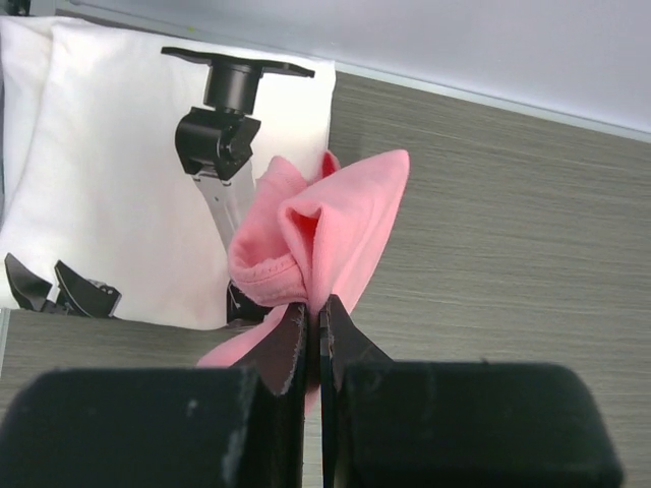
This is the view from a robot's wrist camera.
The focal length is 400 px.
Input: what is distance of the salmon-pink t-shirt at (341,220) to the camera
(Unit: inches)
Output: Relative to the camera, the salmon-pink t-shirt at (341,220) sits at a depth of 5.0 in.
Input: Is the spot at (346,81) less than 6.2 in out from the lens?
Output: Nope
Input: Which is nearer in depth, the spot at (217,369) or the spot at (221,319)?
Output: Depth-wise, of the spot at (217,369) and the spot at (221,319), the nearer is the spot at (217,369).
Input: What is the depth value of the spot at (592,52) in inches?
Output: Measured from the camera, the spot at (592,52) is 13.0 in away.
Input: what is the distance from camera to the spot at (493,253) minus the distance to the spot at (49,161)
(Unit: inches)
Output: Taking the spot at (49,161) as the reference, the spot at (493,253) is farther away by 5.5 in.
